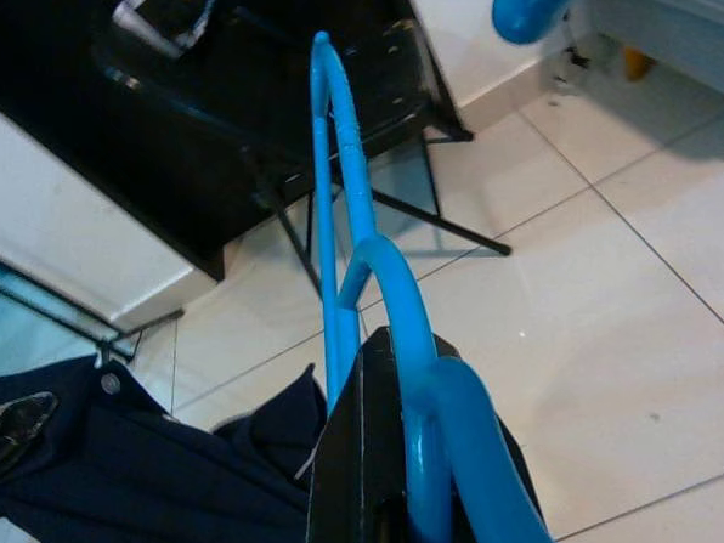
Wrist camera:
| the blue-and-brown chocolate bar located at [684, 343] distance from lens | Not in this picture |
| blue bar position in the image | [416, 388] |
